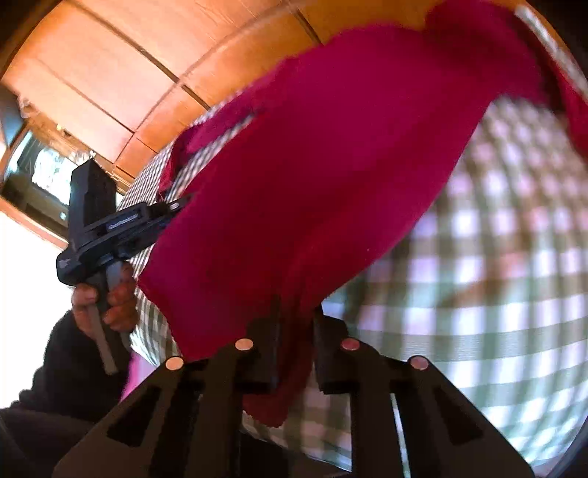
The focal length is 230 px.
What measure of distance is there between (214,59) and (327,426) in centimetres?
69.8

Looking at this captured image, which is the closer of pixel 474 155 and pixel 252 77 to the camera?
pixel 474 155

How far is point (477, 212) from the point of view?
0.119m

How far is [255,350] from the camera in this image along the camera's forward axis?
78mm

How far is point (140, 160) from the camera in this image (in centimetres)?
85.8

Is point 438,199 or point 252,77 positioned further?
point 252,77

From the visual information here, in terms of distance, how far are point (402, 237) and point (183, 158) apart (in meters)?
0.445

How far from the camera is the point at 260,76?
0.451m

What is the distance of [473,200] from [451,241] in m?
0.038

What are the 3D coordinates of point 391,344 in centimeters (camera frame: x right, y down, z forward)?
(6.5, 6.2, 12.6)

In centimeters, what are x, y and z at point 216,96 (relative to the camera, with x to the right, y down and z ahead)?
(-21.5, -43.8, 53.2)

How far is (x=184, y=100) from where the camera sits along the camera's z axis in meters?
0.544

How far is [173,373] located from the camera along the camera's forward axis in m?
0.063

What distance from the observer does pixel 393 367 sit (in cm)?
6.9

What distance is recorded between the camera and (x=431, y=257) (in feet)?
0.429

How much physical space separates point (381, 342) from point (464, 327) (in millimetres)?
57

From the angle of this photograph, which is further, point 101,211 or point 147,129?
point 147,129
